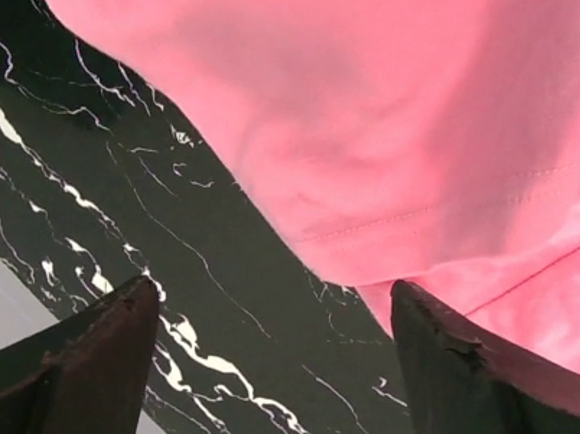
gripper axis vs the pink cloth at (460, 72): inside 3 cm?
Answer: No
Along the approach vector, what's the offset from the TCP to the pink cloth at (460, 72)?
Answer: 5.9 cm forward.
